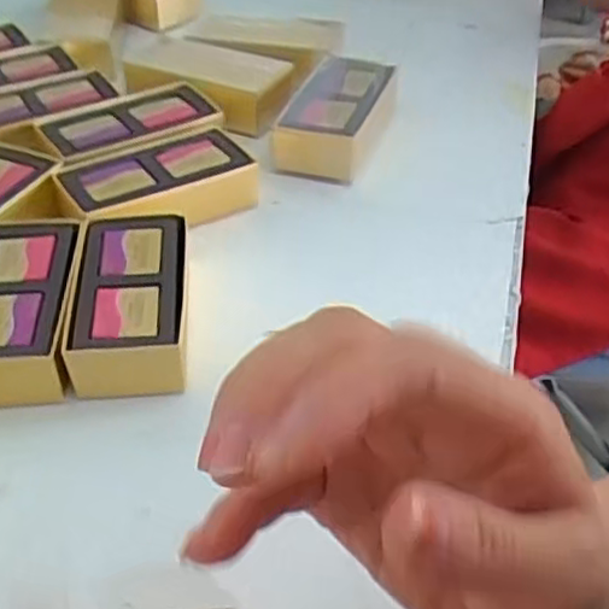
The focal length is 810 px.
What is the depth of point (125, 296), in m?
0.417
